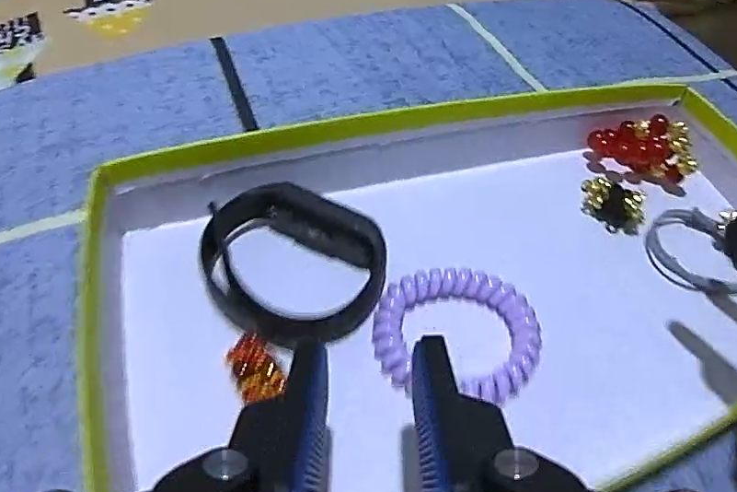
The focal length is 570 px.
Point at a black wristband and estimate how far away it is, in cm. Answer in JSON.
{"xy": [305, 217], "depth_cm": 19.7}
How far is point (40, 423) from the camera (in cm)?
14.9
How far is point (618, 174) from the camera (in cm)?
24.8
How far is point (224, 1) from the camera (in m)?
0.528
